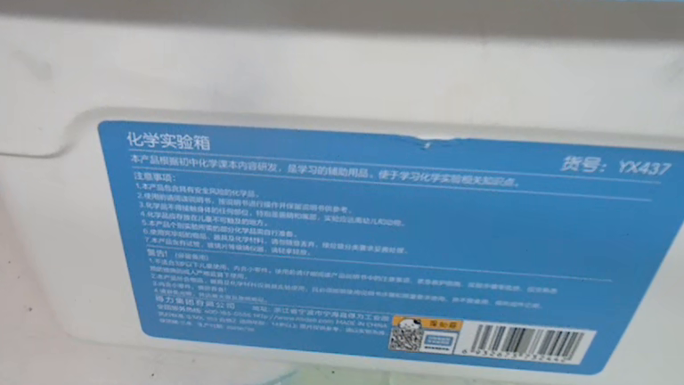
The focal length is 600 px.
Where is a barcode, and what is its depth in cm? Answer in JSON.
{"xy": [491, 340], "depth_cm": 22.2}
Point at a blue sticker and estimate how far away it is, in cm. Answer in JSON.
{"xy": [479, 251], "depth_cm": 19.3}
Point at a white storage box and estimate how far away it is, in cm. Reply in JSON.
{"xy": [408, 77], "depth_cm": 15.3}
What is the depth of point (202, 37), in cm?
15.1
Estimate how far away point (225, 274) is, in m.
0.212
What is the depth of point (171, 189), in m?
0.189
